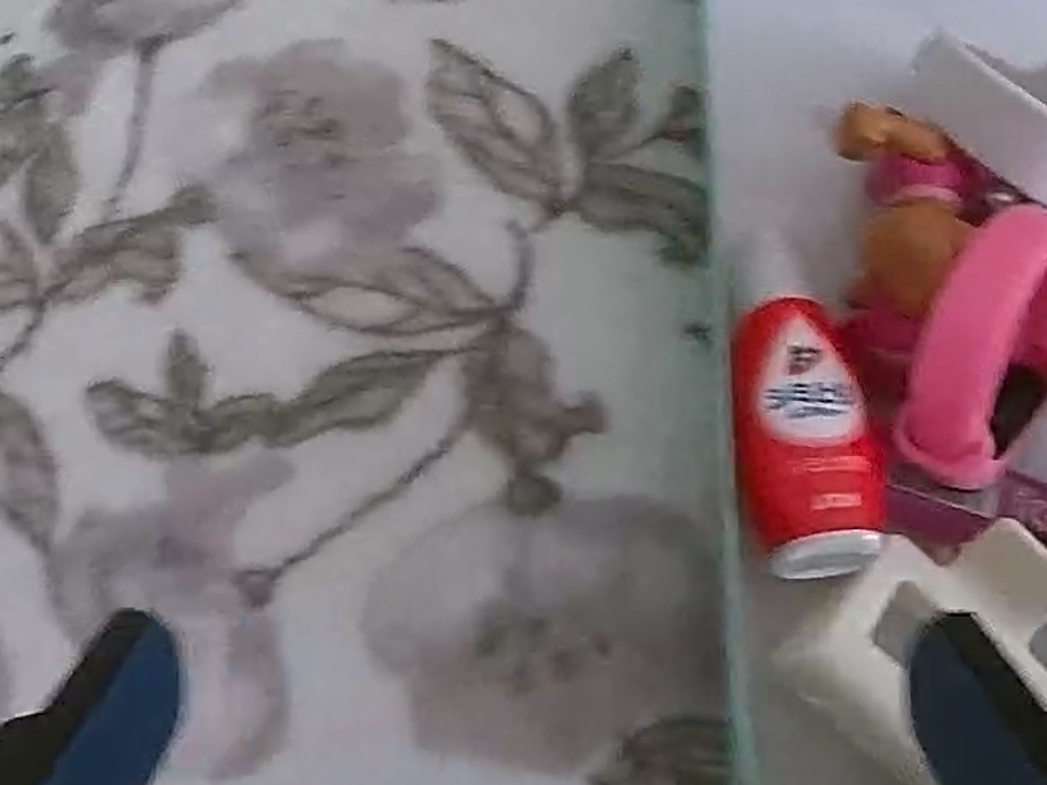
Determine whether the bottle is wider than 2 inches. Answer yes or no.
No

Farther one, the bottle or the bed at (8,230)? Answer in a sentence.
Of the bottle and the bed, the more distant from the viewpoint is the bed.

